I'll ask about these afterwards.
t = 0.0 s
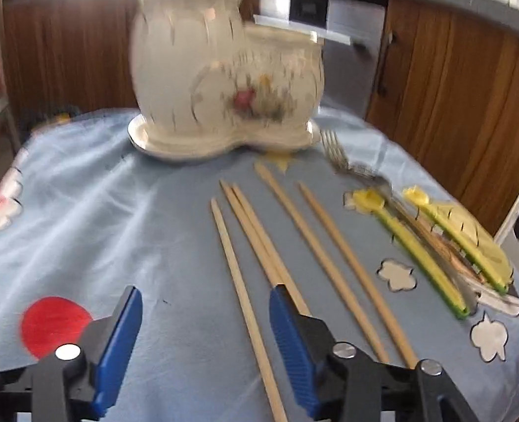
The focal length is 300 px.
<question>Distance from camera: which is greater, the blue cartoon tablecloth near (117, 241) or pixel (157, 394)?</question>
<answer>the blue cartoon tablecloth near (117, 241)</answer>
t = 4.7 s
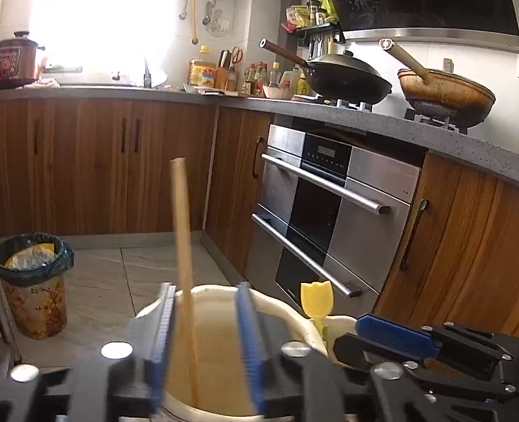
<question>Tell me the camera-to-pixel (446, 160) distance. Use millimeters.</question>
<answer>approximately 494 millimetres</answer>
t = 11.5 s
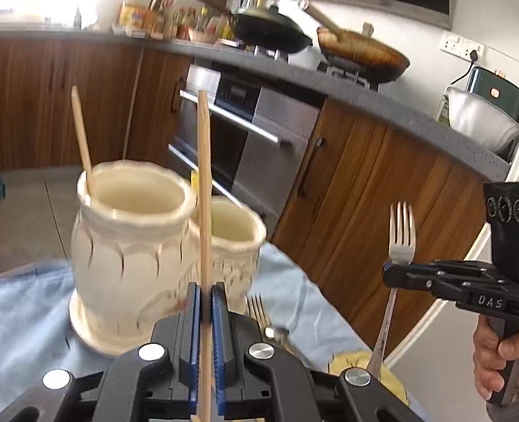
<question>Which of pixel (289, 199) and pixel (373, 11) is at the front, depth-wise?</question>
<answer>pixel (289, 199)</answer>
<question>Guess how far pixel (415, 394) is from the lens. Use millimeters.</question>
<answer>approximately 430 millimetres</answer>
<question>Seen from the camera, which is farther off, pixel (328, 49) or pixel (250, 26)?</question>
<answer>pixel (250, 26)</answer>
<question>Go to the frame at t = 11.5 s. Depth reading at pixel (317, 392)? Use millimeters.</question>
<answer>approximately 69 millimetres</answer>
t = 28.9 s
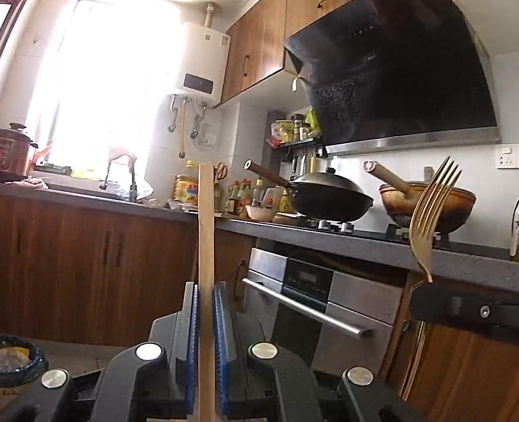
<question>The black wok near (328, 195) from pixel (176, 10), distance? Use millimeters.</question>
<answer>approximately 1874 millimetres</answer>
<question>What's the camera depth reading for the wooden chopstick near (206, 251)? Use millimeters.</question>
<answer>approximately 129 millimetres</answer>
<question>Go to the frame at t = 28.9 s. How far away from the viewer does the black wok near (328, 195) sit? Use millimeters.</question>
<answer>approximately 1059 millimetres</answer>
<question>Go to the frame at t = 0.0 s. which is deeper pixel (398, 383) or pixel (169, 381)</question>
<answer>pixel (169, 381)</answer>
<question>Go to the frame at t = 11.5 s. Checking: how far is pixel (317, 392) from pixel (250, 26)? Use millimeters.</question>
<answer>approximately 1178 millimetres</answer>
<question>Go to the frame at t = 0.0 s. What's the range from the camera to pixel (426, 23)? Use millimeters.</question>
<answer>approximately 466 millimetres</answer>
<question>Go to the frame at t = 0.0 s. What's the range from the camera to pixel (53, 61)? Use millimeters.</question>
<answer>approximately 1060 millimetres</answer>
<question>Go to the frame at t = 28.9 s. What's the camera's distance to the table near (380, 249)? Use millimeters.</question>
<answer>approximately 586 millimetres</answer>
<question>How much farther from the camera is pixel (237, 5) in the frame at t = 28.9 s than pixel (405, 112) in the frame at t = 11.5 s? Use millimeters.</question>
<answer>1405 millimetres</answer>
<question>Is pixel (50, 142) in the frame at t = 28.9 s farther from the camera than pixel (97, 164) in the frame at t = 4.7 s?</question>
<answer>yes</answer>
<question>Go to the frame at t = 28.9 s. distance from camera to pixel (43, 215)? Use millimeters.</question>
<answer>approximately 1052 millimetres</answer>
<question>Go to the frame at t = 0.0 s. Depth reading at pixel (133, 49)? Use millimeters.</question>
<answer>approximately 194 millimetres</answer>
